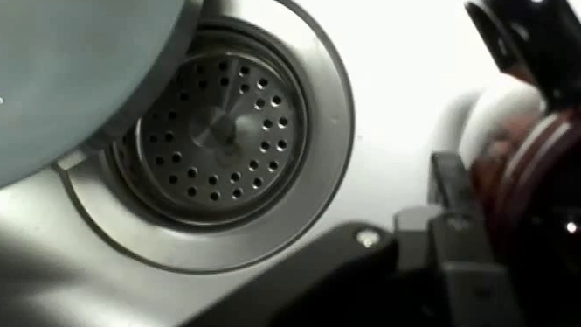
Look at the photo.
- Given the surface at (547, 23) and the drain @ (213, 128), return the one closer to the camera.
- the surface at (547, 23)
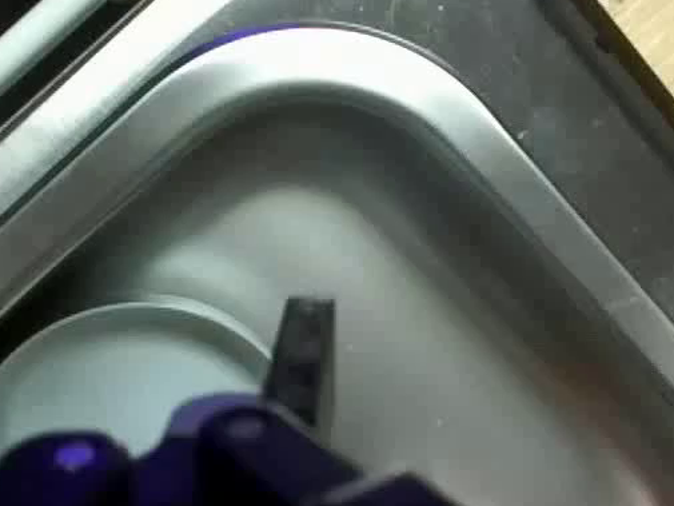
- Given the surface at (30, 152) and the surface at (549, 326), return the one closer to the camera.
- the surface at (30, 152)
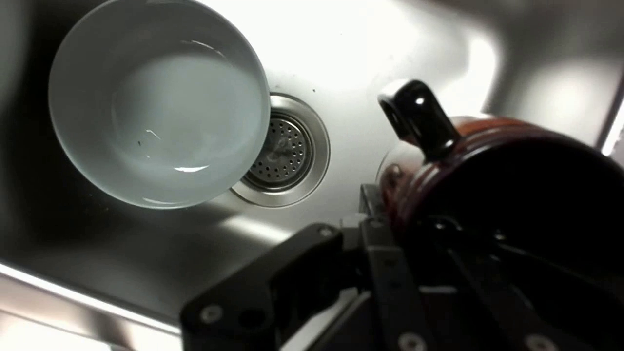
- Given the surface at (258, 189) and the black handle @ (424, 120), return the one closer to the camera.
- the black handle @ (424, 120)
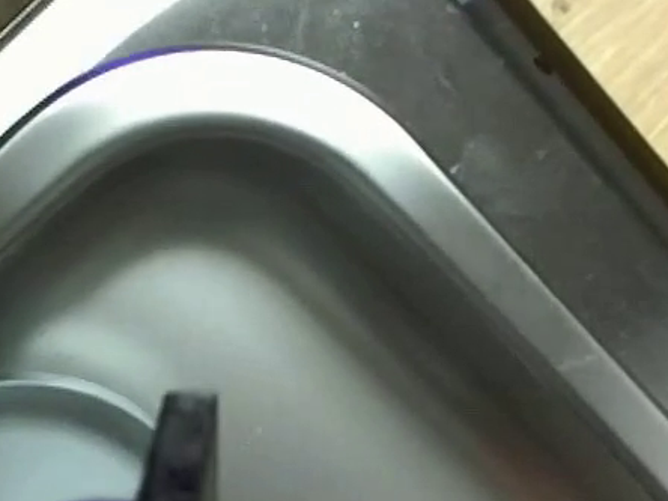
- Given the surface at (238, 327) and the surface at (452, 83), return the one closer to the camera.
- the surface at (452, 83)
